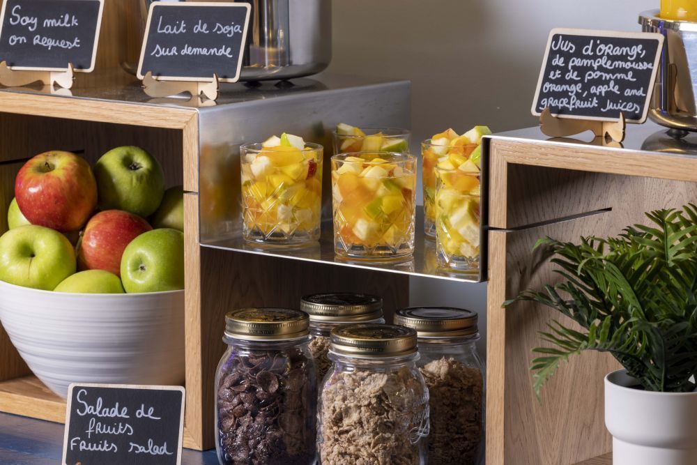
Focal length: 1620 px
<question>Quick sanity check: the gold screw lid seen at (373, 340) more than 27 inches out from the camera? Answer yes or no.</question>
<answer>Yes.</answer>
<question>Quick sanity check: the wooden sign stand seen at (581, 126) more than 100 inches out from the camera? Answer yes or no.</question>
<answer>No.</answer>
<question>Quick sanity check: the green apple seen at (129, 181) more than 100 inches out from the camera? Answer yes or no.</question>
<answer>No.</answer>
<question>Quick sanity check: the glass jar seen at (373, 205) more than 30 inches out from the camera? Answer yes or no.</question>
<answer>Yes.</answer>
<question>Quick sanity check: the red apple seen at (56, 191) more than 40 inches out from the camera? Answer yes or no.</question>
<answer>Yes.</answer>
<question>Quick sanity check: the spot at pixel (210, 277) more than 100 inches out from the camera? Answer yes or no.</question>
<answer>No.</answer>
